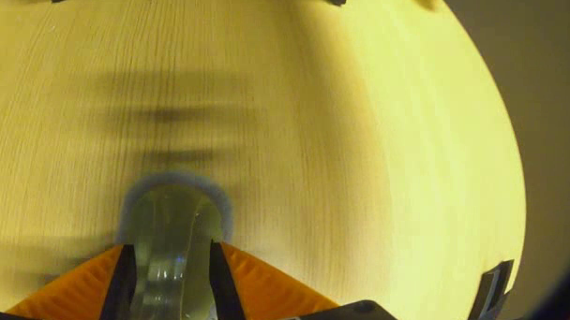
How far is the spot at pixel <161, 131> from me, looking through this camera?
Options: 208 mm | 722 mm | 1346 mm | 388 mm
208 mm

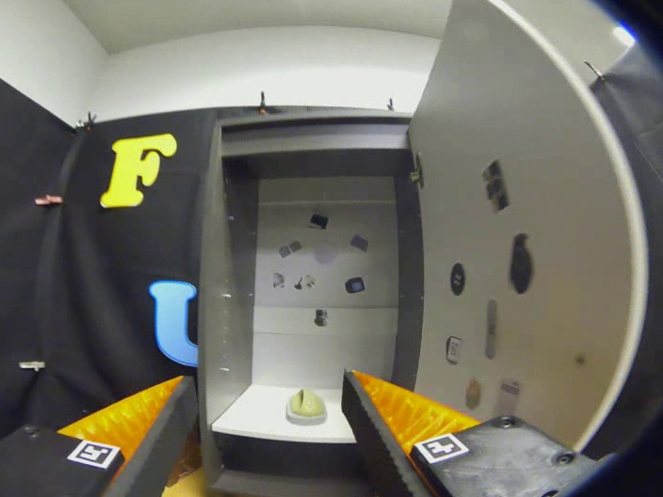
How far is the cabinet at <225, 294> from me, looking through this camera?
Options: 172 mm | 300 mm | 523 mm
523 mm

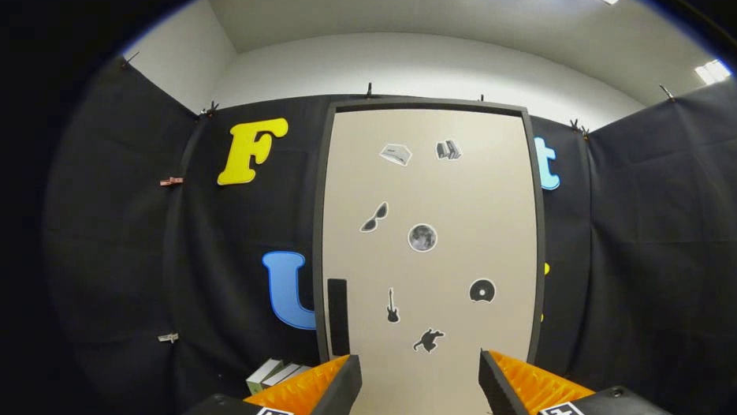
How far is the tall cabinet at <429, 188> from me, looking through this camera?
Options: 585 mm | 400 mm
400 mm

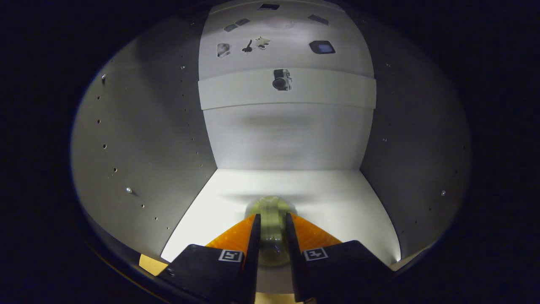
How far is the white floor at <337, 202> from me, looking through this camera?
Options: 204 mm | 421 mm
204 mm

